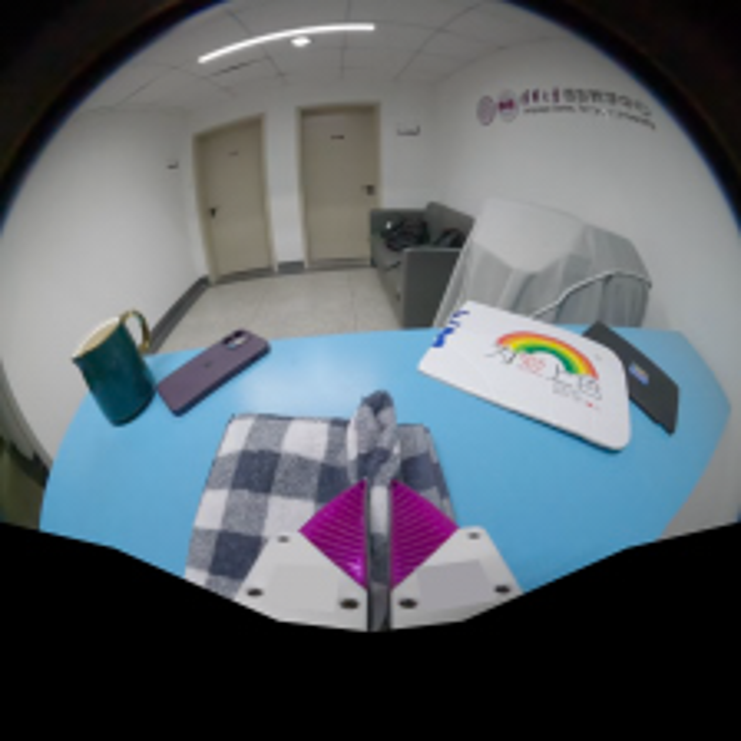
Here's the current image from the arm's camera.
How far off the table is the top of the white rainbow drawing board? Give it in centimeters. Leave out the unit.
1.9
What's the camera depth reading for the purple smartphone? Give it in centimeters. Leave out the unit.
36.8
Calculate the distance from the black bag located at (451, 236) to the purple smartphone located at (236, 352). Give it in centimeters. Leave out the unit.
203.2
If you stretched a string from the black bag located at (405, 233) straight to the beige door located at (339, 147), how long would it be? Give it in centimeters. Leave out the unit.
155.4
